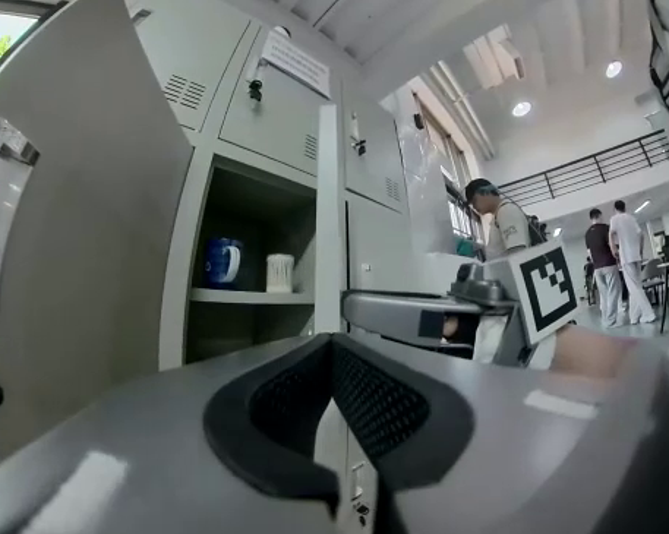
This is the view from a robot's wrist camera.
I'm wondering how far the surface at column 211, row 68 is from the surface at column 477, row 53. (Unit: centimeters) 510.9 cm
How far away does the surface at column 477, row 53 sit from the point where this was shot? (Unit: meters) 2.497 m
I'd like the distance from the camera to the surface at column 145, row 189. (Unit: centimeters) 18.8 cm
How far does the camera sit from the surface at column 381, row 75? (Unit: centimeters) 129.5 cm
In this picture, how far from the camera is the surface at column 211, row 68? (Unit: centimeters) 28.2 cm
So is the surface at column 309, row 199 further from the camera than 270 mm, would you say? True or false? True
